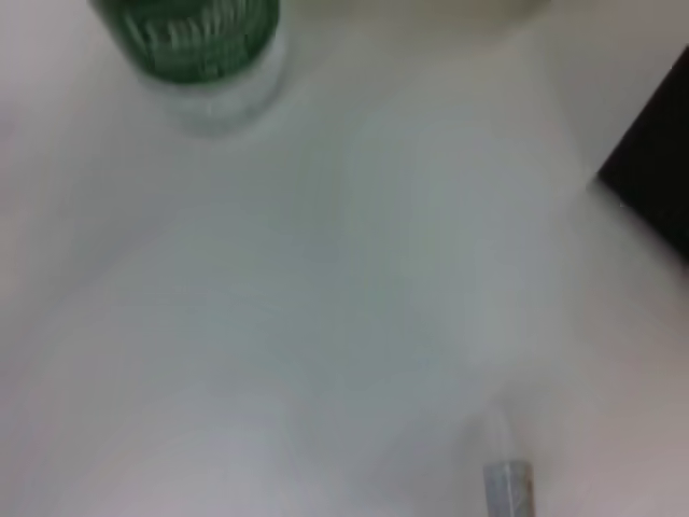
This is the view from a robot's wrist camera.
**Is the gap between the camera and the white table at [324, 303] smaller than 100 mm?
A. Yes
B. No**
B

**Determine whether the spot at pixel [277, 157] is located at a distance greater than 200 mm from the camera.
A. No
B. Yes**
B

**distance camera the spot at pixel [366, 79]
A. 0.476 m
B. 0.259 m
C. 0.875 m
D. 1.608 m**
B

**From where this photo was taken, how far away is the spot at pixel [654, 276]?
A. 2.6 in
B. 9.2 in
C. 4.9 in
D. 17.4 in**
B

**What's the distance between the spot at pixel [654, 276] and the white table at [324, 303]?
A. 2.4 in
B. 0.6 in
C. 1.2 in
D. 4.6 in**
D

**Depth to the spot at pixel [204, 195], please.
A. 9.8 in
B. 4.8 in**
A

